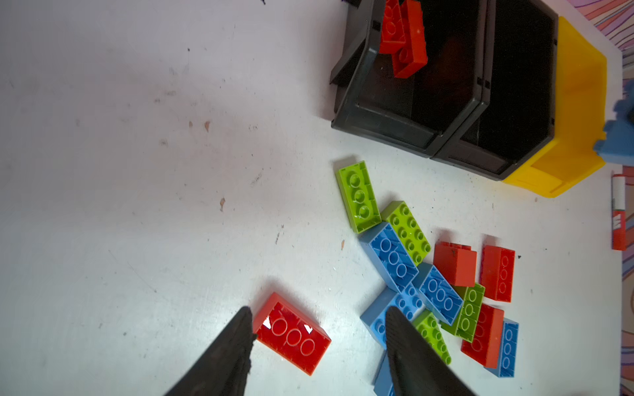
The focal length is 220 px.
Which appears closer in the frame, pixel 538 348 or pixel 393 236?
pixel 393 236

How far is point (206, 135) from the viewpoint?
0.625ft

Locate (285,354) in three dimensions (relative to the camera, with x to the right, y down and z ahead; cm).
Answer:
(-2.8, 12.4, 18.5)

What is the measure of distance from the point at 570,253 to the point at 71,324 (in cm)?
66.4

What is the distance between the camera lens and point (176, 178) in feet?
0.595

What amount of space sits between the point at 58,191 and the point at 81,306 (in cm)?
7.7

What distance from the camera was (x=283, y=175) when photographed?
0.213 meters

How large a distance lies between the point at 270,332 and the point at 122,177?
16.1cm

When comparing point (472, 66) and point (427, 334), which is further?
point (427, 334)

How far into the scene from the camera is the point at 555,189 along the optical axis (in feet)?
1.029

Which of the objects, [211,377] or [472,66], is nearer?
[211,377]

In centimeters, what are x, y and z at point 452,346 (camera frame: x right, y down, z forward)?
(17.1, 18.1, 28.3)

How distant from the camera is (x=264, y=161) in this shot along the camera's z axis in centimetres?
20.8

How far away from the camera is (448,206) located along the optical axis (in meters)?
0.290

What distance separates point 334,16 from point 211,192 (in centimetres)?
21.6

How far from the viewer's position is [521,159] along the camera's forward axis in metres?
0.261

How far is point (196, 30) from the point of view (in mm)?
191

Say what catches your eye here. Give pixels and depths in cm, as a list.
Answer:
- lone red brick [293,334]: 19.0 cm
